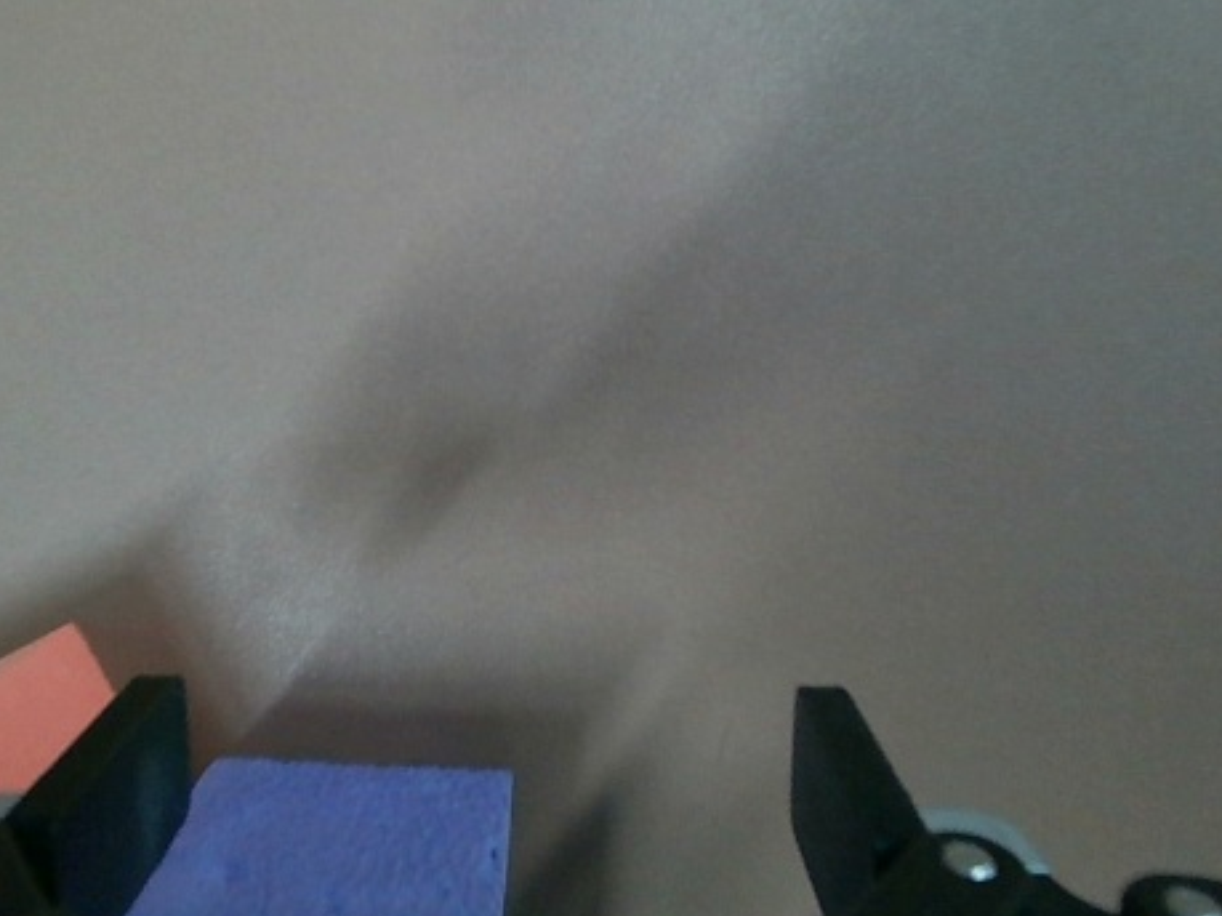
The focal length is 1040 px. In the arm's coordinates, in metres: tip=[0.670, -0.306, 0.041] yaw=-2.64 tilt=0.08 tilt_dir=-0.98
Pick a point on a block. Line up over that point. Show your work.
Block: at (302, 869)
Going straight down, the gripper lands at: (508, 654)
Error right in the picture ≈ -0.031 m
Error up in the picture ≈ -0.022 m
Picture right, in the arm's axes = (cos(yaw), sin(yaw)) = (cos(-2.64), sin(-2.64)) = (-0.877, -0.481)
Picture up, in the arm's axes = (-sin(yaw), cos(yaw)) = (0.481, -0.877)
Move = error right * picture right + error up * picture up = -0.031 * (-0.877, -0.481) + (-0.022) * (0.481, -0.877) = (0.017, 0.034) m
New position = tip + move = (0.670, -0.306) + (0.017, 0.034) = (0.687, -0.272) m
Distance to move = sqrt(0.017^2 + 0.034^2) = 0.038 m
Already lined up (within 0.02 m)? 0.038 >= 0.02, so no
